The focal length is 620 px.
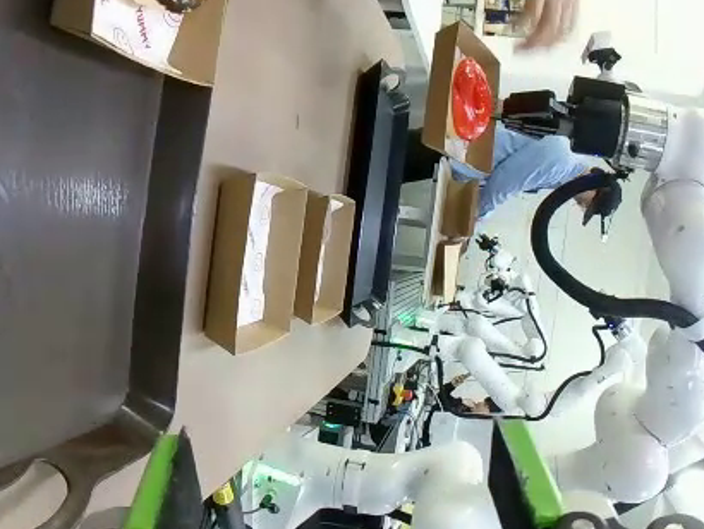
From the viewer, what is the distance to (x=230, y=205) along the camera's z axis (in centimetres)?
48.3

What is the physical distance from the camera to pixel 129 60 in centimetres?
33.1

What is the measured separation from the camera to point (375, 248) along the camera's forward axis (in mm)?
1074

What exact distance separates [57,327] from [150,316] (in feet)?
0.267

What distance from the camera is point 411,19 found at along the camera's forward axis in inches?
51.46

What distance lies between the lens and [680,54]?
164.68 inches

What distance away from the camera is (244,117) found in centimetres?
52.6

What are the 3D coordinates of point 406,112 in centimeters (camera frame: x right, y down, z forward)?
(9.6, -27.1, 108.6)

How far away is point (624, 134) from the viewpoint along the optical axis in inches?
25.00

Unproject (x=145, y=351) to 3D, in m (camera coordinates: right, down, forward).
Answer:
(-0.133, 0.056, 0.384)

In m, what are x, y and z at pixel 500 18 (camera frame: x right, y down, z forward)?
(1.085, -1.796, 4.220)

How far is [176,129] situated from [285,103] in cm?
26.0

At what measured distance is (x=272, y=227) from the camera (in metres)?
0.591

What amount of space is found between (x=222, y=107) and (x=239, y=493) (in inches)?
27.06

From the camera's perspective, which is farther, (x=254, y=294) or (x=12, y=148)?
(x=254, y=294)

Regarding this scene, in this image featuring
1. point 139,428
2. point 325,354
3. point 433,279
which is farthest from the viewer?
point 433,279

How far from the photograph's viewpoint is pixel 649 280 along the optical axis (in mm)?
4623

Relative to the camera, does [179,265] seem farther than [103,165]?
Yes

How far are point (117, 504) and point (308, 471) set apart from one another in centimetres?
69.3

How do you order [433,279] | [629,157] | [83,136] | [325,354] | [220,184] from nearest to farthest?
[83,136] < [220,184] < [629,157] < [325,354] < [433,279]

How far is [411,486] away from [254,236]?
0.668 m

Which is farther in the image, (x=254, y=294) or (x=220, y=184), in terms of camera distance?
(x=254, y=294)

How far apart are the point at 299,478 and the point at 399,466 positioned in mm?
177
